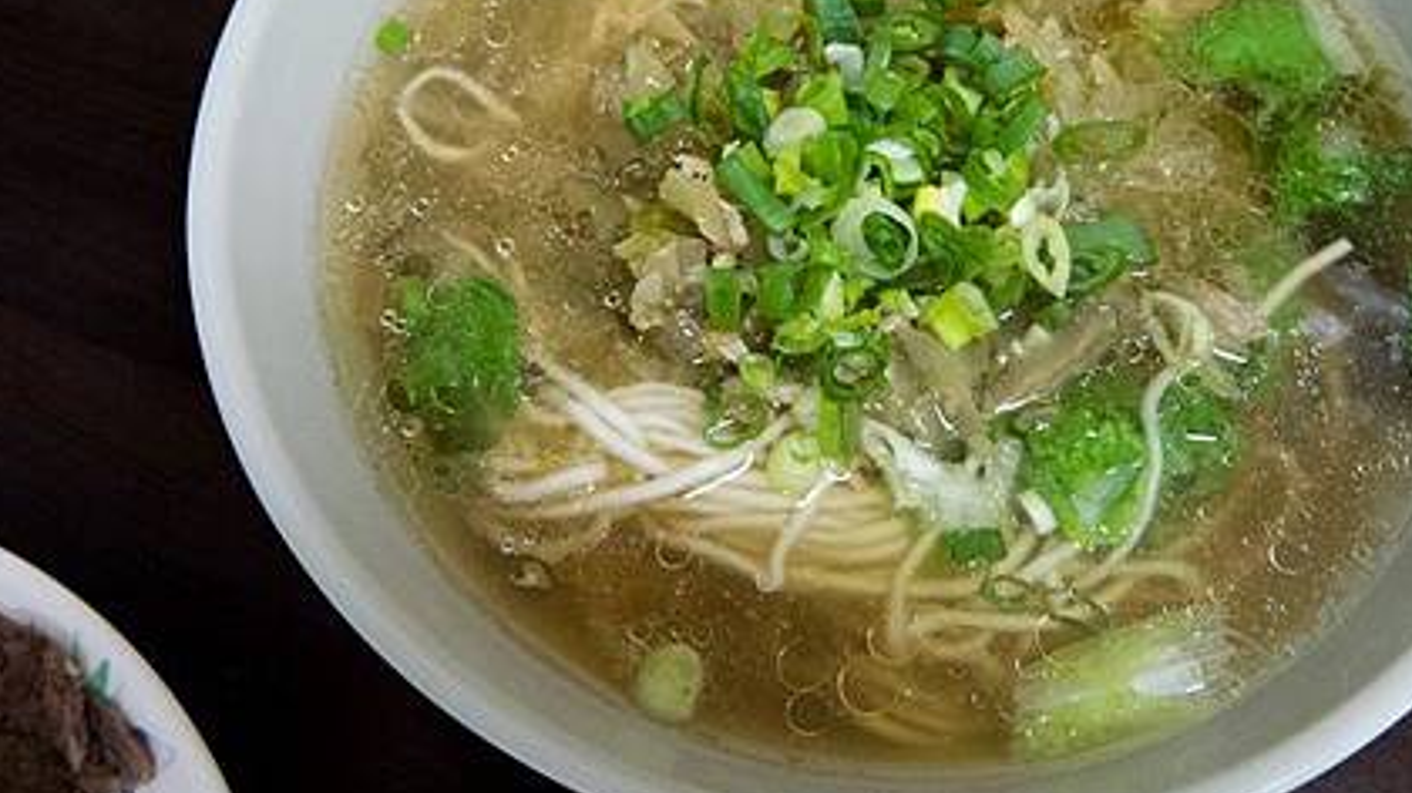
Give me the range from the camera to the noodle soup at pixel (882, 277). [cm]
40.9 centimetres
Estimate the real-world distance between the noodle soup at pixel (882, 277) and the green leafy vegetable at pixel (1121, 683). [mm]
69 millimetres
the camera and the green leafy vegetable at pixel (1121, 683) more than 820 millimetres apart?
no
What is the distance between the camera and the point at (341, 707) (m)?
0.406 metres
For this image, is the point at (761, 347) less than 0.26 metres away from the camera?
no
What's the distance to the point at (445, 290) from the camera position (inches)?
16.7 inches
